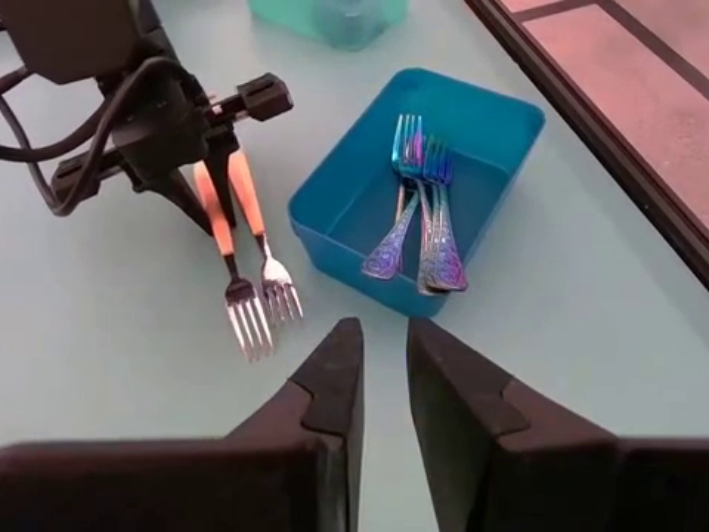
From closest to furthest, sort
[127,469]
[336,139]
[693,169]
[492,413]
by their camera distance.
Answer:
[127,469] < [492,413] < [336,139] < [693,169]

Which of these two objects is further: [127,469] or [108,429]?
[108,429]

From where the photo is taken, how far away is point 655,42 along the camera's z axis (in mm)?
1807

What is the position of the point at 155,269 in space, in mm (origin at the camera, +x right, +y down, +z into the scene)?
(-163, 3, 383)

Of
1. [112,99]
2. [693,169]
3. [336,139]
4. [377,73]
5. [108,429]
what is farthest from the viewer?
[693,169]

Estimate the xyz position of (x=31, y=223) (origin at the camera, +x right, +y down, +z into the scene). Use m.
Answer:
(-0.292, -0.038, 0.414)

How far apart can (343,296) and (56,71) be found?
0.229 m

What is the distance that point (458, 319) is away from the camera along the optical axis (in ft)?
1.155

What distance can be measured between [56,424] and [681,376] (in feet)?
1.384

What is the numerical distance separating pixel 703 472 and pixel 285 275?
0.349 m

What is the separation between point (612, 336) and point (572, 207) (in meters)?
0.115

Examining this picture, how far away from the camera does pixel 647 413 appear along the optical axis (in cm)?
31.2

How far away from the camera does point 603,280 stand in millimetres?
365

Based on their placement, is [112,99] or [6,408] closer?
[112,99]

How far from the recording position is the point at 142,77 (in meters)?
0.282

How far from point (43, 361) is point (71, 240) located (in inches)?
4.40

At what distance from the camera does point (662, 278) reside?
0.364 m

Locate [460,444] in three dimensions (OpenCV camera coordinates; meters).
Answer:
(0.015, 0.026, 0.070)

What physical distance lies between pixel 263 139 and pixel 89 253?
0.619 ft

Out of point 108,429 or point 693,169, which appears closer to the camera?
point 108,429

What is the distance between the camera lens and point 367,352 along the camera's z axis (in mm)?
341

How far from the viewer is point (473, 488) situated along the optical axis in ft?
0.217

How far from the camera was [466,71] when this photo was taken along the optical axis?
500 millimetres
